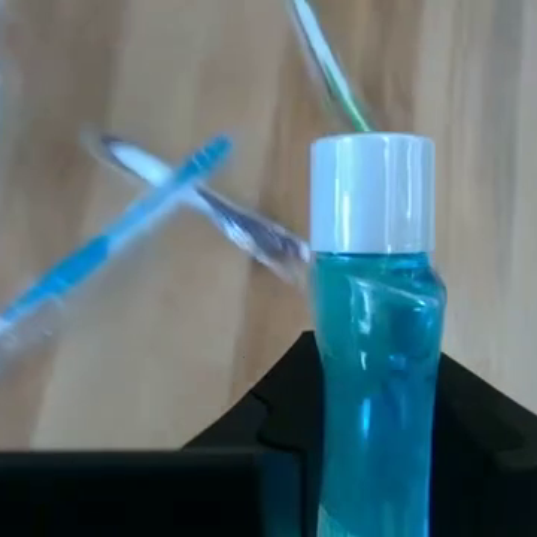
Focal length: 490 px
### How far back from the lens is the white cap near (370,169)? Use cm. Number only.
8.1

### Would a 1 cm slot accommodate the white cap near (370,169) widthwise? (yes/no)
No

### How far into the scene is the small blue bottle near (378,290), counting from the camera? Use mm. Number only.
78

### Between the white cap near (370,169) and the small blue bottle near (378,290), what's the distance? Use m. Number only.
0.020

